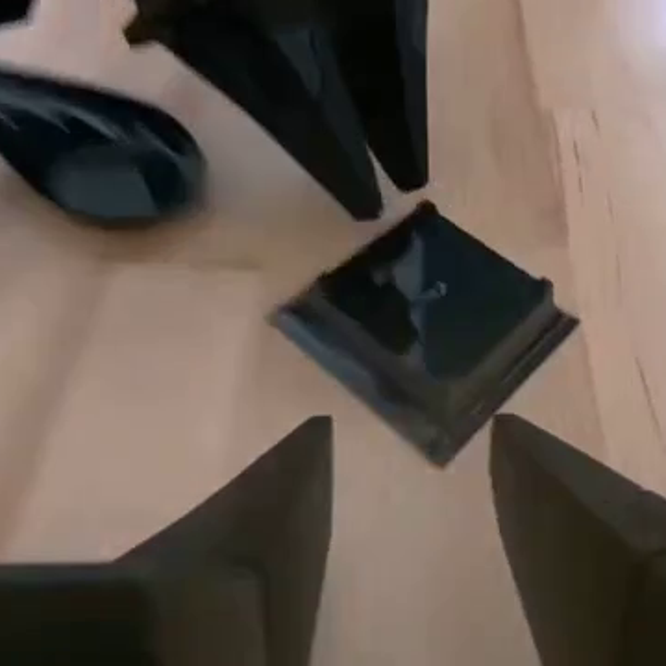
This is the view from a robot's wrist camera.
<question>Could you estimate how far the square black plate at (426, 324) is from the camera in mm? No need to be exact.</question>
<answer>158 mm</answer>
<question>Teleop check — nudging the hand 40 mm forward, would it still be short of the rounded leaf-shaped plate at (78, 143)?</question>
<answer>yes</answer>
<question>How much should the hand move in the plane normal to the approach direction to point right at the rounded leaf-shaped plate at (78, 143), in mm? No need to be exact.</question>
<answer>left 93 mm; up 48 mm</answer>
